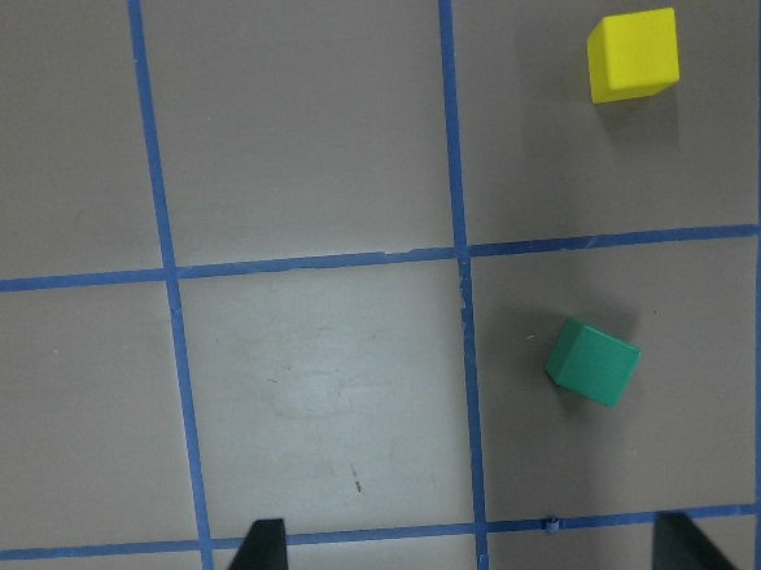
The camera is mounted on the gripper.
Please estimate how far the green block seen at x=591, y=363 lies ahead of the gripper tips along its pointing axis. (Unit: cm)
28.9 cm.
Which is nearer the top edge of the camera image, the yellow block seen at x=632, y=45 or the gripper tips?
The yellow block seen at x=632, y=45.
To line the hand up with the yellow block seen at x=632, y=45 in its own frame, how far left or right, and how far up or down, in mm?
Right: 134 mm / up: 213 mm.
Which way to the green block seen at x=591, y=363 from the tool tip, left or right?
Right.
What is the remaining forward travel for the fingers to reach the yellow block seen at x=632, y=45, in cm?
28.4 cm.
